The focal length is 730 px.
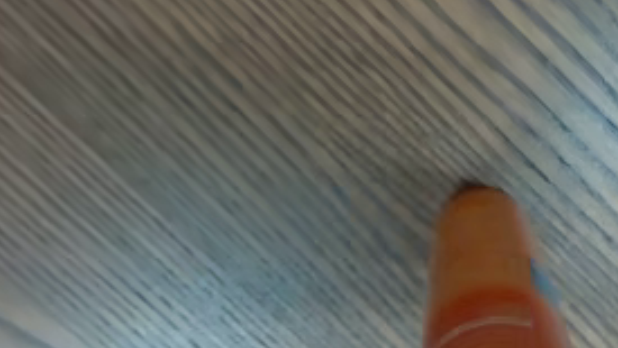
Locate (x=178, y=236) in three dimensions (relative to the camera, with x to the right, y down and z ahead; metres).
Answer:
(-0.034, 0.018, 0.212)

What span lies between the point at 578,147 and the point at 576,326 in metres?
0.052

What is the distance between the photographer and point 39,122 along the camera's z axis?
8.36 inches

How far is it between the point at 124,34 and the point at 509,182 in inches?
4.17

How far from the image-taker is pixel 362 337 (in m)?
0.208

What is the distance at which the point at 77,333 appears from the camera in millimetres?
225

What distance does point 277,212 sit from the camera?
204 millimetres

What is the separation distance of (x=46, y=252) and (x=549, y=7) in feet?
0.500

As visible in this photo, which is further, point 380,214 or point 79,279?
point 79,279

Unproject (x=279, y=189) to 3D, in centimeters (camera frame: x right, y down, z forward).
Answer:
(-0.7, 0.4, 20.3)

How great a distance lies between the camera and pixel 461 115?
18.9 cm

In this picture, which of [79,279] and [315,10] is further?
[79,279]

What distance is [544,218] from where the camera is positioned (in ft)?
0.622

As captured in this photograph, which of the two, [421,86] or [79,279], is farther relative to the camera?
[79,279]

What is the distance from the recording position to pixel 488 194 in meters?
0.189

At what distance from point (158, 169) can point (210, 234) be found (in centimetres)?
2.2

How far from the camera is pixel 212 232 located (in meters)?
0.210

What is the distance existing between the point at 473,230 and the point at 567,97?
0.049 metres

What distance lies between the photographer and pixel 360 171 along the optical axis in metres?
0.197

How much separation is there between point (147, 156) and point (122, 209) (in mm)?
17

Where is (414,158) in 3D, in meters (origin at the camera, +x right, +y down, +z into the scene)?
(0.028, -0.004, 0.194)
